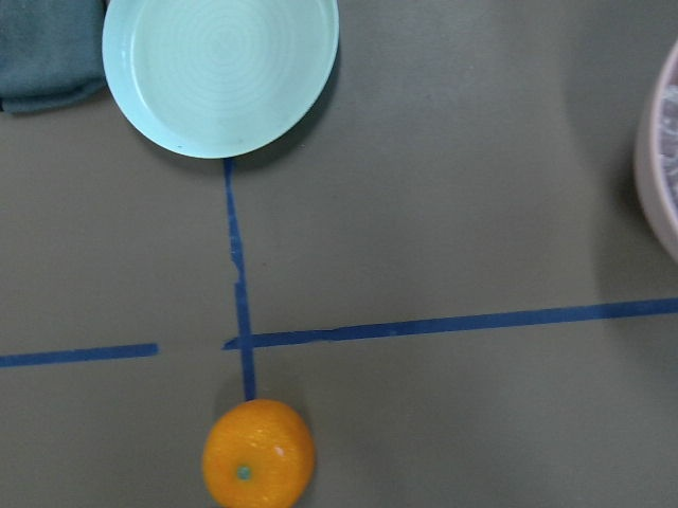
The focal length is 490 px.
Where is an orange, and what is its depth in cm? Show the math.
Pixel: (260, 450)
Edges: (203, 453), (314, 453)
Size in pixels = 314 - 203 = 111 px
Actual size ≈ 7.3 cm
Depth = focal length · actual size / size in pixels = 490 · 7.3 / 111 = 32.2 cm
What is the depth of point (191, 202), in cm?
38.3
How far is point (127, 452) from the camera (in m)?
0.384
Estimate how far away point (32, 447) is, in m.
0.399
